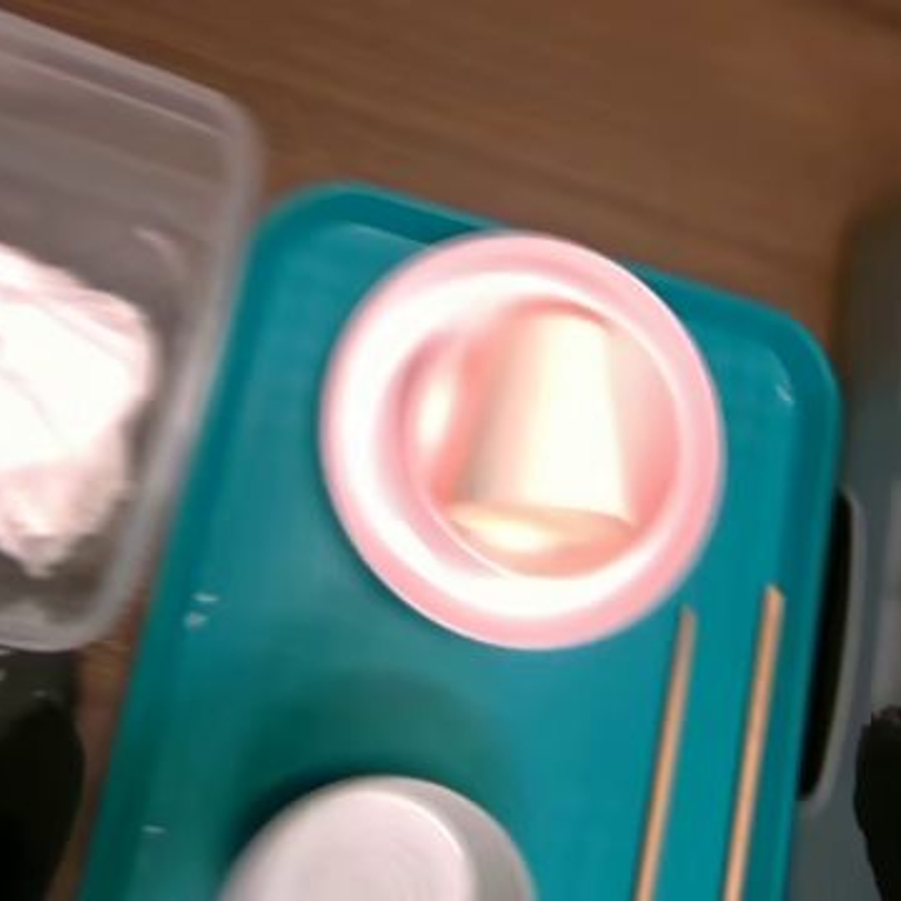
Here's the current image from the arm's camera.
the pink dish at pixel x=496, y=284 axial distance ahead of gripper (mm)	308
TCP lateral offset to the pink dish at pixel x=496, y=284 (mm; positive means right)	+11
